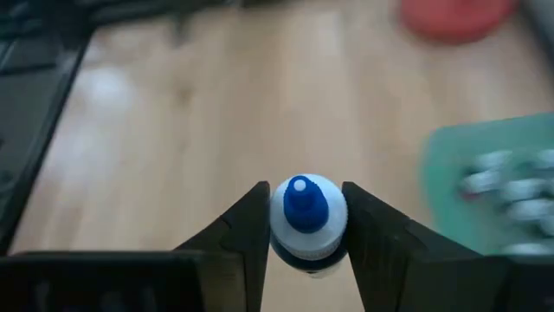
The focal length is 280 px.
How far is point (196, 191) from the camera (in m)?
0.362
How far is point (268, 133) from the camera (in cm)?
38.2
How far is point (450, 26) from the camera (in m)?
0.380
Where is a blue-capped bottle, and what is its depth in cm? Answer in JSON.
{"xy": [308, 211], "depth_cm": 8.0}
